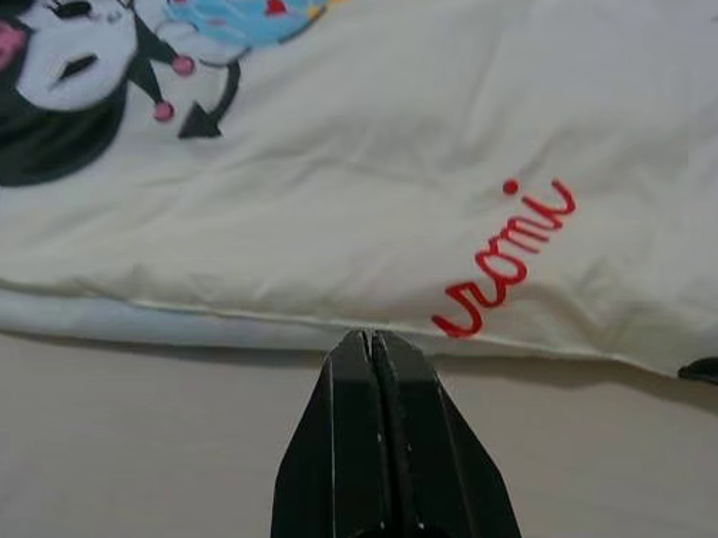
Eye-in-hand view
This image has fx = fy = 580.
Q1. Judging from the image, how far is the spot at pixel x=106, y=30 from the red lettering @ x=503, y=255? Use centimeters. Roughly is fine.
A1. 24 cm.

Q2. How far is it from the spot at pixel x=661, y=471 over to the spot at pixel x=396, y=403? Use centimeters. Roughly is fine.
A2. 21 cm.

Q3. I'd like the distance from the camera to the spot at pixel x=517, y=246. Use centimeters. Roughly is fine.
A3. 25 cm.

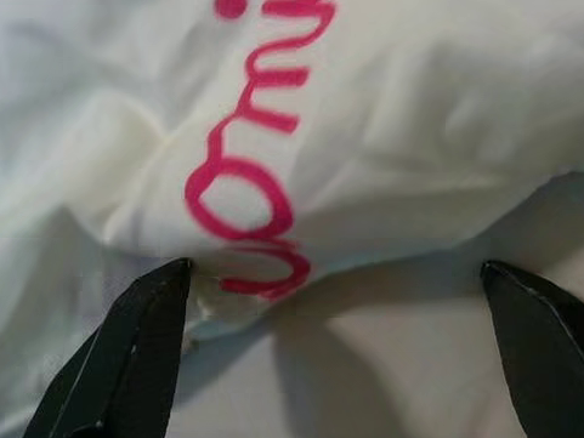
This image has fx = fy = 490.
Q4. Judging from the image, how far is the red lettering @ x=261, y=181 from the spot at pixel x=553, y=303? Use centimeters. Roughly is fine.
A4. 5 cm.

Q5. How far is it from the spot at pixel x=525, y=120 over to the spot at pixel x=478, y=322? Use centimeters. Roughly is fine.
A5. 5 cm.

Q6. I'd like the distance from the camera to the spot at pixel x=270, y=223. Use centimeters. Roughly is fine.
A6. 9 cm.

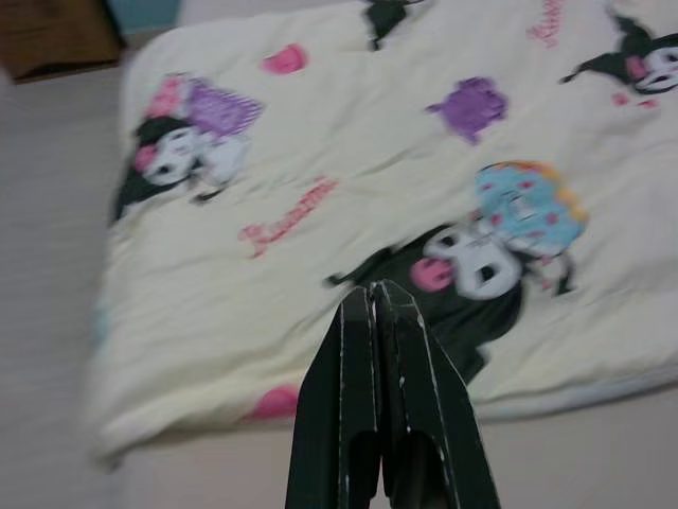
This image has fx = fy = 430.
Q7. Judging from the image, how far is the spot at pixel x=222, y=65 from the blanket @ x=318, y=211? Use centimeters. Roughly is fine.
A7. 31 cm.

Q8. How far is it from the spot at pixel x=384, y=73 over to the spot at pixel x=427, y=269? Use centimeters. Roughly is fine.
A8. 33 cm.

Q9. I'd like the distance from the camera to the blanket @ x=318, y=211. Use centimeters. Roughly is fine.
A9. 51 cm.

